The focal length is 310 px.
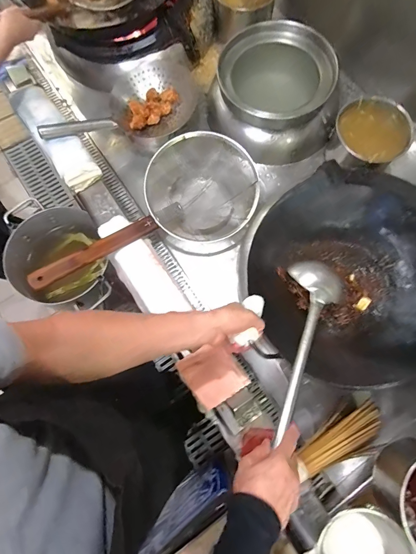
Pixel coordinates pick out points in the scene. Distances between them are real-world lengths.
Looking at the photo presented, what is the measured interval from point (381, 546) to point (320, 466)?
0.186 m

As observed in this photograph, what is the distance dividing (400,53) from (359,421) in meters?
1.065

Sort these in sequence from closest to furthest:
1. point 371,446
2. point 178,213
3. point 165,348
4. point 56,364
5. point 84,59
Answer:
point 56,364 < point 165,348 < point 371,446 < point 178,213 < point 84,59

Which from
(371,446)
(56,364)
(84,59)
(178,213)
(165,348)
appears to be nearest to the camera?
(56,364)

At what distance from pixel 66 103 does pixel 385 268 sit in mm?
1022

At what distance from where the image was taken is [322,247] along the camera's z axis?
0.771m

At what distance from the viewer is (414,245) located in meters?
0.708

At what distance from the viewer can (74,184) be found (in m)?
0.817

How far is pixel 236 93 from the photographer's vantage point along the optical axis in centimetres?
92.6

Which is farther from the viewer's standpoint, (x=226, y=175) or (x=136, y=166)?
(x=136, y=166)

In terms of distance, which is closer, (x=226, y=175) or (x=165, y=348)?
(x=165, y=348)

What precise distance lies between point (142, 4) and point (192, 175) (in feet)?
1.634

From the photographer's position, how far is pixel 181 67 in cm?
92.1

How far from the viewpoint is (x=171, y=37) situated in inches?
35.40

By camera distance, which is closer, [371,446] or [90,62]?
[371,446]

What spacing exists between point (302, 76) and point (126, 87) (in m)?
0.500

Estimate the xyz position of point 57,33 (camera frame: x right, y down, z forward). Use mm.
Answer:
(-434, -701, 905)

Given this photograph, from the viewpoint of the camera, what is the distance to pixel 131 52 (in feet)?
2.980

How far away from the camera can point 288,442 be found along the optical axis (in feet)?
1.617

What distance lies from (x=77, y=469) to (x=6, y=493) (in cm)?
10.5

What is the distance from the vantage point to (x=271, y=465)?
1.481 feet

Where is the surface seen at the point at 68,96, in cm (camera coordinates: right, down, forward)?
(-45.2, -58.5, 102.0)

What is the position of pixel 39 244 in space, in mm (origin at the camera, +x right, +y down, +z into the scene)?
(-557, -109, 1039)
